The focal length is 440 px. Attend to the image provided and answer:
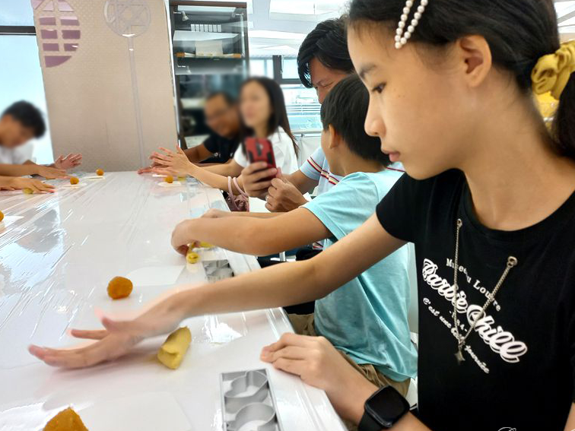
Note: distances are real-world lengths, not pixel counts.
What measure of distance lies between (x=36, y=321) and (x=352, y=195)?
614 millimetres

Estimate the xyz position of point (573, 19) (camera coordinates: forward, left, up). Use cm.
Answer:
(728, -485, 332)

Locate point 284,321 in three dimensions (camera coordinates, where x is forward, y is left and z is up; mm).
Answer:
(688, 3, -166)

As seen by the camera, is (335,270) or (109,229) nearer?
(335,270)

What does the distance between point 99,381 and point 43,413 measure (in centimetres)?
7

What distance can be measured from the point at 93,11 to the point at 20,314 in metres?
2.62

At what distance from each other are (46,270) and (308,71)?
3.15 feet

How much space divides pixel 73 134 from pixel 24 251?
2029mm

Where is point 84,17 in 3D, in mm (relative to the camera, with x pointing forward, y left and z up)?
(2806, 1245, 1218)

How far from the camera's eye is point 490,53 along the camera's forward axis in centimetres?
47

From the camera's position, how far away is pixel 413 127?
50cm

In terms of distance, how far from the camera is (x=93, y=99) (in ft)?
9.49

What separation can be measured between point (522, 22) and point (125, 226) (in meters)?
1.14

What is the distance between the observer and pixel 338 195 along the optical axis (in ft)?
3.05

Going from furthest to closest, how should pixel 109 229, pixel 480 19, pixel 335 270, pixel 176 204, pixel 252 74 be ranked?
1. pixel 176 204
2. pixel 109 229
3. pixel 335 270
4. pixel 252 74
5. pixel 480 19

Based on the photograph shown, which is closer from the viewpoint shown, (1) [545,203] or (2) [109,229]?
(1) [545,203]

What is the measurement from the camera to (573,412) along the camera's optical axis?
42 centimetres

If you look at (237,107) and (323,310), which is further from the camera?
(323,310)

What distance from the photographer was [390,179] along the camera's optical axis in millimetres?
978

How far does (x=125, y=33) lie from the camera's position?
2.87m

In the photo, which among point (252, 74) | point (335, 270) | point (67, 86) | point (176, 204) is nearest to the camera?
point (252, 74)

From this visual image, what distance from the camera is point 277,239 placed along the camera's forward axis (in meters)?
0.91

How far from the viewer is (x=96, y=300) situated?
81cm
